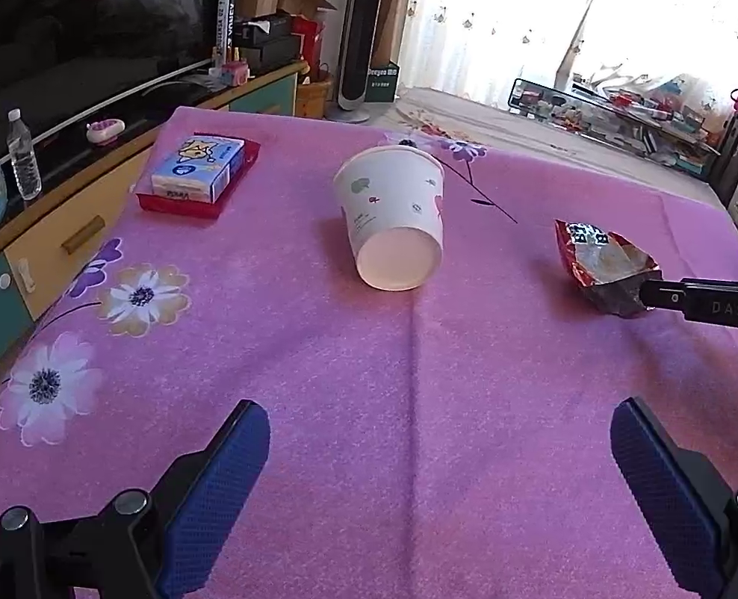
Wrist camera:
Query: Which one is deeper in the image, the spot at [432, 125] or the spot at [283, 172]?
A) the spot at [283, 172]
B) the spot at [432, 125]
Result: B
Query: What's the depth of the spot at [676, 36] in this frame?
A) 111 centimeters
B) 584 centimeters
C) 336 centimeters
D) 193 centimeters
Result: D
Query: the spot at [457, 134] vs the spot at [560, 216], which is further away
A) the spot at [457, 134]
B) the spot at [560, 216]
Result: A
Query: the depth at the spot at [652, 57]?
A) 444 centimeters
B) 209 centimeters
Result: B
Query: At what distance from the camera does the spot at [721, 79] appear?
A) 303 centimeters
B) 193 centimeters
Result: B
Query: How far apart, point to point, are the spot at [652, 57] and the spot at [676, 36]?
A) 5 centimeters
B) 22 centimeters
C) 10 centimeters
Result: B
